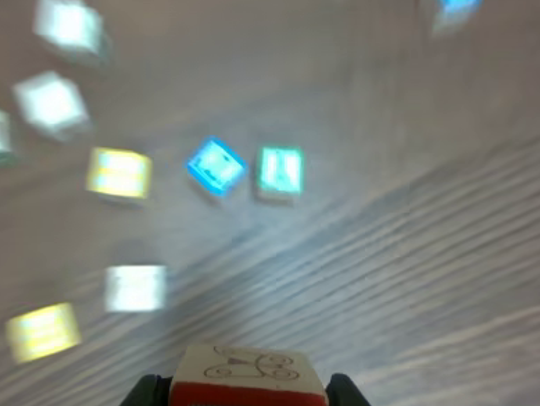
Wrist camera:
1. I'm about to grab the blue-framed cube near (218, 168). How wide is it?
That'd be about 0.037 m.
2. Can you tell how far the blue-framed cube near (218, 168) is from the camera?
It's 0.325 m away.
